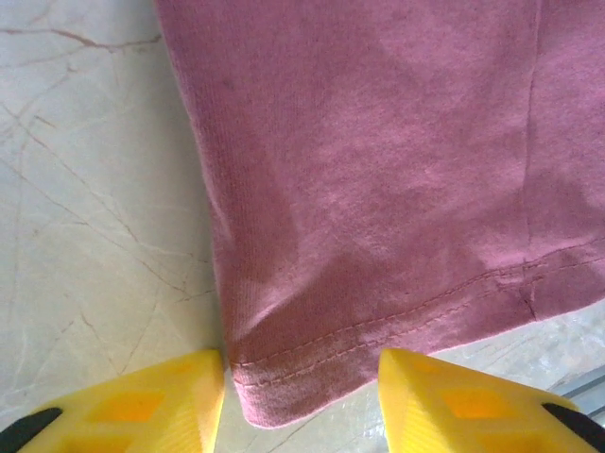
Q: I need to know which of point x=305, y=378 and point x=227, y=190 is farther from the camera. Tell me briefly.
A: That's point x=305, y=378.
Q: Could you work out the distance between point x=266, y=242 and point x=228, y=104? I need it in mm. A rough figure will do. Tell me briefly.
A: Roughly 30 millimeters.
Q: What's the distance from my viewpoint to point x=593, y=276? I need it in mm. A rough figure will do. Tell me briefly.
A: 131 millimeters.
